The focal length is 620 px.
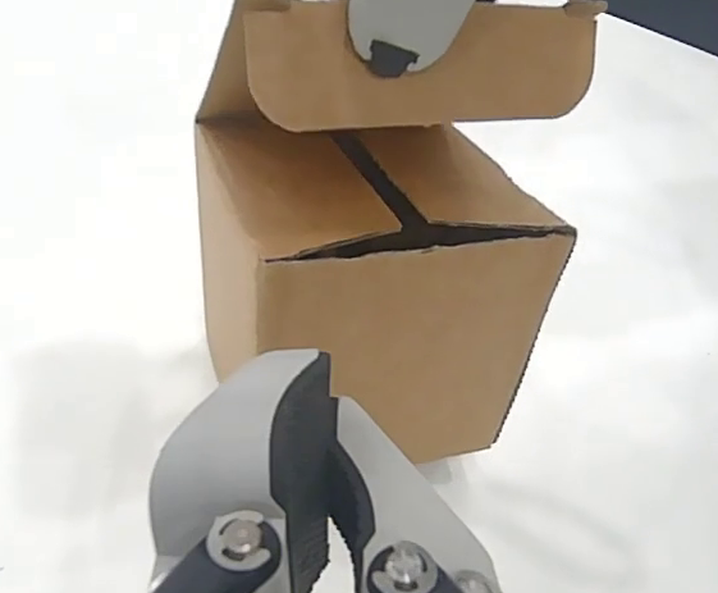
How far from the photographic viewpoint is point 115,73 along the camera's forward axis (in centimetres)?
35.4

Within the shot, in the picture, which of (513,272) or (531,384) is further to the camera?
(531,384)

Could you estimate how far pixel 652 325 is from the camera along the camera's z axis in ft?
0.936

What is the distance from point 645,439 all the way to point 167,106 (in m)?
0.284

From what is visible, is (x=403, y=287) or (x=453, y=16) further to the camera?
(x=403, y=287)

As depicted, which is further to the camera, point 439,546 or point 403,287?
point 403,287

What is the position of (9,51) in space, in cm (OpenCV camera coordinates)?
(-19.6, -13.7, 35.1)

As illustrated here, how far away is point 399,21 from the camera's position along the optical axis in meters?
0.125

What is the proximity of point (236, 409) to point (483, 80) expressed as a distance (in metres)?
0.090

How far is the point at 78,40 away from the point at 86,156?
0.114 m

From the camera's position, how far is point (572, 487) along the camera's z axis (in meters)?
0.215

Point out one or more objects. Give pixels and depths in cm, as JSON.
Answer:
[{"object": "carton", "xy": [379, 318], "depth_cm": 15.0}]

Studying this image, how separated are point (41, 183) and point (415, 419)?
213mm

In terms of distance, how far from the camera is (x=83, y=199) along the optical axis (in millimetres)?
279

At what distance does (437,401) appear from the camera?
0.171m

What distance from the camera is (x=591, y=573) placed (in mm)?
192

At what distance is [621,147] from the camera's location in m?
0.393

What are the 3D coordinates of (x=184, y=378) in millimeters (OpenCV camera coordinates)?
(-64, 29, 219)
